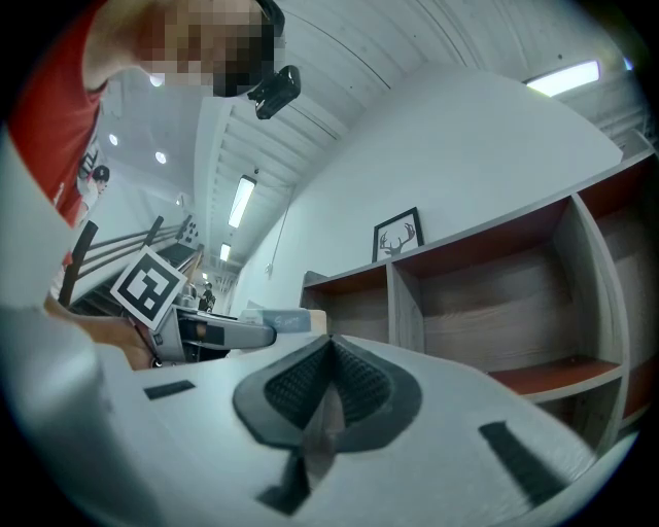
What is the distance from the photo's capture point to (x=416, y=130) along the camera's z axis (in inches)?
20.23

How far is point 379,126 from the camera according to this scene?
0.79 meters

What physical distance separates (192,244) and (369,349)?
547.1 cm

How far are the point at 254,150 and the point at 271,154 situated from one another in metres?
0.22

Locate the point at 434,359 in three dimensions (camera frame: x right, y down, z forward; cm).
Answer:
(5.6, 5.4, 6.6)

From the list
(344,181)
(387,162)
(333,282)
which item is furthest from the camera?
(344,181)

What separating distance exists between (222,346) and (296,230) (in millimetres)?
1189

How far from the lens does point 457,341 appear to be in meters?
0.23

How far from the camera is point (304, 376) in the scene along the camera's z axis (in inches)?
2.96

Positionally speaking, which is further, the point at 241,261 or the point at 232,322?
the point at 241,261

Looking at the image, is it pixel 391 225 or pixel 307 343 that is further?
pixel 391 225

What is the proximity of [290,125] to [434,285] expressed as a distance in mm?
1887

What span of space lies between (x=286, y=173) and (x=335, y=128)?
964 mm

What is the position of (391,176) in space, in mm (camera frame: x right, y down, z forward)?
(244, -332, 553)

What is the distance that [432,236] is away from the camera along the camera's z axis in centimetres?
34.9

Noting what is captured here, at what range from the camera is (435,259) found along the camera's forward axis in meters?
0.24

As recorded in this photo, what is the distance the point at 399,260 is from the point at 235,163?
7.904 feet

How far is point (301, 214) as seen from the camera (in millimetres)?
1302

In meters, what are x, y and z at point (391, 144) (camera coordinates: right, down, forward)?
(0.297, -0.559, 0.625)

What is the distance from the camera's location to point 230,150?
1.54m

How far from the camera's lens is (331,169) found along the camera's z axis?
1.15 m

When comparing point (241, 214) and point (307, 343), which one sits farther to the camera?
point (241, 214)

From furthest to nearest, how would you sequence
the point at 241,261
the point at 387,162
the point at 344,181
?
the point at 241,261
the point at 344,181
the point at 387,162
